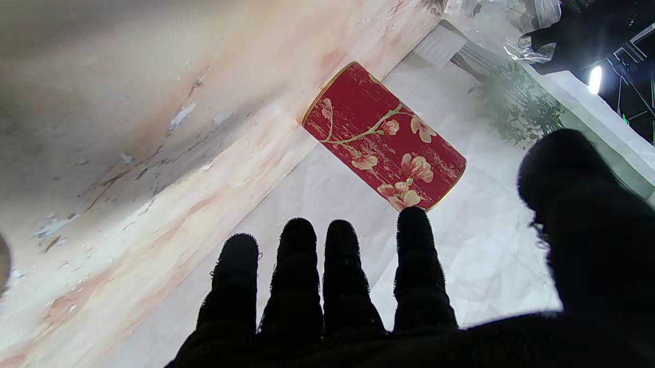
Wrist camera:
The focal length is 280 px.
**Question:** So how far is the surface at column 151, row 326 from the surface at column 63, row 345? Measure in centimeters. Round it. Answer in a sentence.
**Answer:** The real-world distance between the surface at column 151, row 326 and the surface at column 63, row 345 is approximately 18 cm.

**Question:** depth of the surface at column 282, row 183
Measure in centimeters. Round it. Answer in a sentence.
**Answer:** From the viewpoint of this photo, the surface at column 282, row 183 is 53 cm away.

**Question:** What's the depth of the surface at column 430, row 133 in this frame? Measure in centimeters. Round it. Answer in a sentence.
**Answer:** The z-distance from the camera to the surface at column 430, row 133 is 31 cm.

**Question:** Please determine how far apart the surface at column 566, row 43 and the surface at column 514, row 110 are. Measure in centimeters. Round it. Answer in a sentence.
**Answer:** As the crow flies, the surface at column 566, row 43 to the surface at column 514, row 110 is 50 cm.

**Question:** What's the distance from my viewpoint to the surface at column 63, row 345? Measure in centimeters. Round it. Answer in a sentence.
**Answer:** The distance from the camera to the surface at column 63, row 345 is 21 cm.

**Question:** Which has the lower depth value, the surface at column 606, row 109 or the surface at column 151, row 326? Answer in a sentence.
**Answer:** Of the surface at column 606, row 109 and the surface at column 151, row 326, the shallower in depth is the surface at column 151, row 326.

